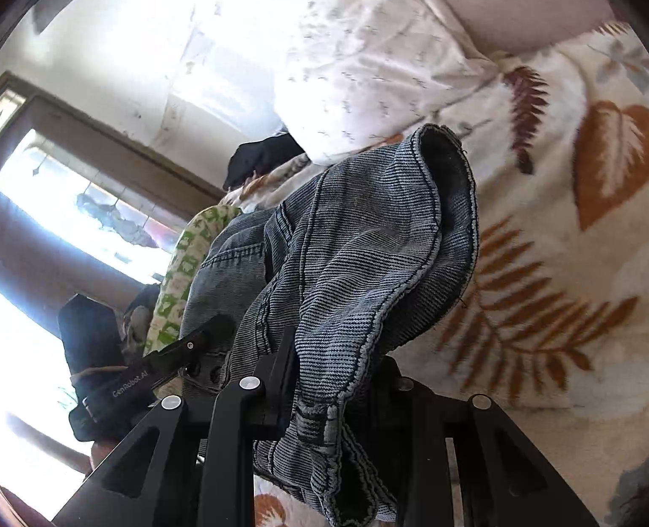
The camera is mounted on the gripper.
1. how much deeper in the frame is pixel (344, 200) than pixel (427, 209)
I'd say 0.029 m.
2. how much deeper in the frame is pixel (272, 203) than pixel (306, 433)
I'd say 0.517 m.
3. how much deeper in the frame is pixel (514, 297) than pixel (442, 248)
I'd say 0.052 m.
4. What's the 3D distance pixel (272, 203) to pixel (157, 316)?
Around 0.359 m.
